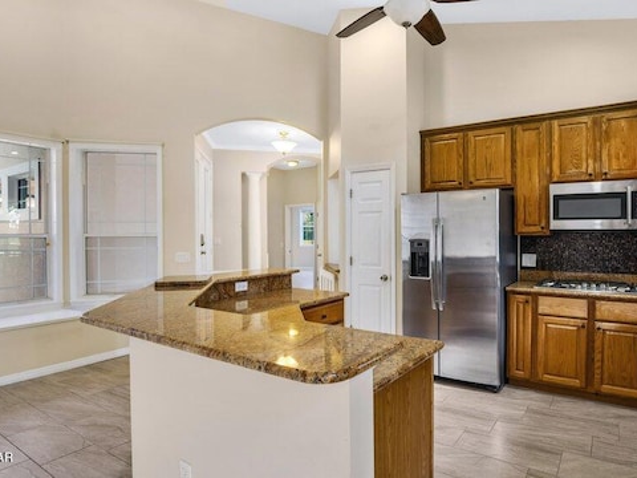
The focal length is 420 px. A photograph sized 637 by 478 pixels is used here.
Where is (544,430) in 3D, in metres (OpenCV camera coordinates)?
(1.56, 1.32, 2.79)

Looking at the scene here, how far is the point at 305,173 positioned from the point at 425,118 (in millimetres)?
6110

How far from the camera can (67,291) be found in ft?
15.2

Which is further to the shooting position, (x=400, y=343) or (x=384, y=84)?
(x=384, y=84)

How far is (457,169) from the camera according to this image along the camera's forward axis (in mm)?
4103

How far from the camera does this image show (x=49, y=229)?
4556 mm

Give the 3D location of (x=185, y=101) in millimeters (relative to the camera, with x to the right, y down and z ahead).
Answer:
(-1518, -1578, 4957)

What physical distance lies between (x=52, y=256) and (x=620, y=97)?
5695 mm

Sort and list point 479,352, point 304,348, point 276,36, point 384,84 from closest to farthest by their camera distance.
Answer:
point 304,348 → point 479,352 → point 384,84 → point 276,36

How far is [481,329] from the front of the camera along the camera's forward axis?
353cm

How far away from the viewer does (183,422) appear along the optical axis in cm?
170

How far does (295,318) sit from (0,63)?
3.89 metres

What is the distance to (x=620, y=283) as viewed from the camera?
3.49 metres

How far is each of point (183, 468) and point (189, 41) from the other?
181 inches

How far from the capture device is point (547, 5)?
12.1ft

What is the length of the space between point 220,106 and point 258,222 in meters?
4.39

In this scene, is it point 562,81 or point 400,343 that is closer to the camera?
point 400,343

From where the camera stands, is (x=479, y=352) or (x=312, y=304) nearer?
(x=312, y=304)

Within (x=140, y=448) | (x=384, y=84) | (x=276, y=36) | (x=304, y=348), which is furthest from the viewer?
(x=276, y=36)

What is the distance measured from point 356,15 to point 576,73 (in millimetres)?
2446

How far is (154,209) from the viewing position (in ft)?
16.1

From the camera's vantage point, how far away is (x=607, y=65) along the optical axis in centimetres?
364

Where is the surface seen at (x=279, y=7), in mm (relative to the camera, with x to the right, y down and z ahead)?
(-446, -2711, 4970)
